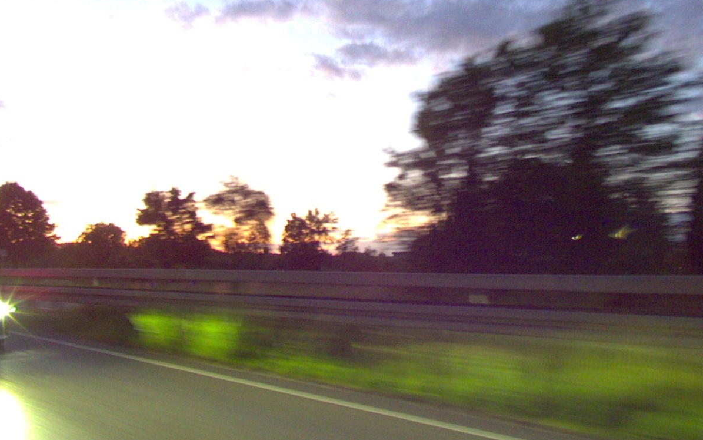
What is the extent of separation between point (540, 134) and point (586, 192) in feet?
15.0

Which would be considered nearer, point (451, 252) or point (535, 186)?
point (535, 186)

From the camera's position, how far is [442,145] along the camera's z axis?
22949 mm

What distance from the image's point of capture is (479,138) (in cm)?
2151

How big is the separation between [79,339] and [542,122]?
1651cm

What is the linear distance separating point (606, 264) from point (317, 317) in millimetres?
15161

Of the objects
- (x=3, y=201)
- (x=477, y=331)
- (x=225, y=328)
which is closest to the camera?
(x=477, y=331)

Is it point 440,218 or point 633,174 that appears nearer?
point 633,174

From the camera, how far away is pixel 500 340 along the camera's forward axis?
7.72m

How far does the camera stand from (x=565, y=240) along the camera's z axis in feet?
68.2

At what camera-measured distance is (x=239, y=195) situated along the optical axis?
33.9 meters

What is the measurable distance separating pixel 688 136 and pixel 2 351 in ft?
60.5

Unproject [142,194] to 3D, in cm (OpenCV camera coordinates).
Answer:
(-1365, -160, 3893)

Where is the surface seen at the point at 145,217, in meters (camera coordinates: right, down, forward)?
(-12.71, -0.17, 36.72)

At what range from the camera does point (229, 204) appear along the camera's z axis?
33379 millimetres

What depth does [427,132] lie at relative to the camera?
22703 millimetres

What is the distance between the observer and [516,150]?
68.6ft

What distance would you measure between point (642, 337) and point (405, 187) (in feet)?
65.9

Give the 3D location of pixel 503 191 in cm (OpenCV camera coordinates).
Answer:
(568, -102, 2187)

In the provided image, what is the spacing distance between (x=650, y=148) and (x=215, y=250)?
28.5 m

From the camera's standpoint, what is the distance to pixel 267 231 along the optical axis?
33204 millimetres

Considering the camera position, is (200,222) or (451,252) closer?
(451,252)

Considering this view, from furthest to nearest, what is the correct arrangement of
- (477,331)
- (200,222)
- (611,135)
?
(200,222)
(611,135)
(477,331)
